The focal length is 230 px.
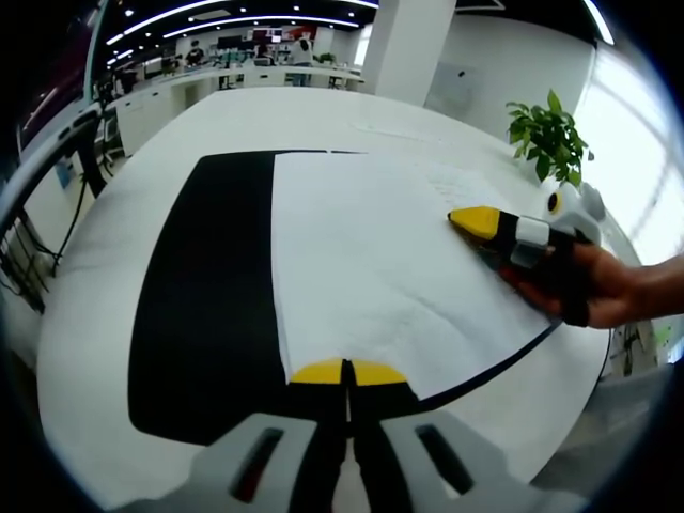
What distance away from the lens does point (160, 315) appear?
0.112 meters

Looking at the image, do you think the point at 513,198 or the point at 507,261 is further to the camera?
the point at 513,198

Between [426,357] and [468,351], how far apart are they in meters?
0.035

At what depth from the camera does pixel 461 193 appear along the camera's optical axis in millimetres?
280

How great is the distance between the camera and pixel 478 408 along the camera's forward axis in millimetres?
109

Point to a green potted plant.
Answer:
(550, 134)

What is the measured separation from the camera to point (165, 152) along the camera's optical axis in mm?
256

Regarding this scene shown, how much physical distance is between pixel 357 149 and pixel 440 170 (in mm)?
138

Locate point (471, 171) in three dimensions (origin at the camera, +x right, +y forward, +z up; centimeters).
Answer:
(26.2, 38.7, 17.5)

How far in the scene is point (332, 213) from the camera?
203 millimetres

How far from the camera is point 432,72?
2.022m

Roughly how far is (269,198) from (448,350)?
20.2 centimetres

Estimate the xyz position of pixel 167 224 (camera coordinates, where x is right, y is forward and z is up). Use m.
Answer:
(-0.168, 0.163, 0.030)

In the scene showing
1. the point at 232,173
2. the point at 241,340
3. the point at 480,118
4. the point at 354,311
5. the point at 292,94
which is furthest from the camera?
the point at 480,118

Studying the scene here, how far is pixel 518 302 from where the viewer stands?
6.52 inches

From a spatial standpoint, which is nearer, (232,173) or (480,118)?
(232,173)

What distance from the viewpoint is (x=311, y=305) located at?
0.141 meters

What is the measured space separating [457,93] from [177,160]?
3427mm
